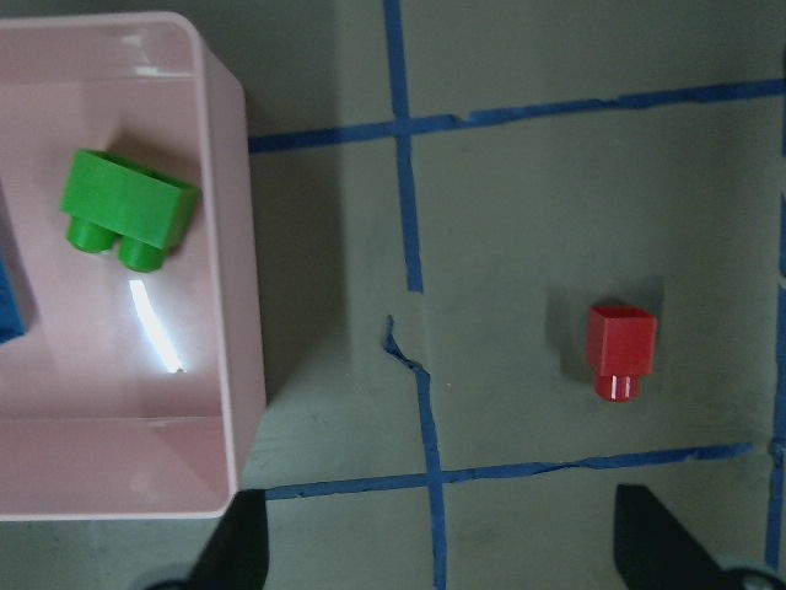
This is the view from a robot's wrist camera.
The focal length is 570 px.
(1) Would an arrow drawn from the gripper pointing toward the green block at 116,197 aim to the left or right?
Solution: left
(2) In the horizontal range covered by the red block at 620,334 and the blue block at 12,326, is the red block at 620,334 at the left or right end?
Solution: right
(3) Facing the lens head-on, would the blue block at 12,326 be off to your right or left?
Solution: right
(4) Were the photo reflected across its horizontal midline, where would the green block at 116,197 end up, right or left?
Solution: left
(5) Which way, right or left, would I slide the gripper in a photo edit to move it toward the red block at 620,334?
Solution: right
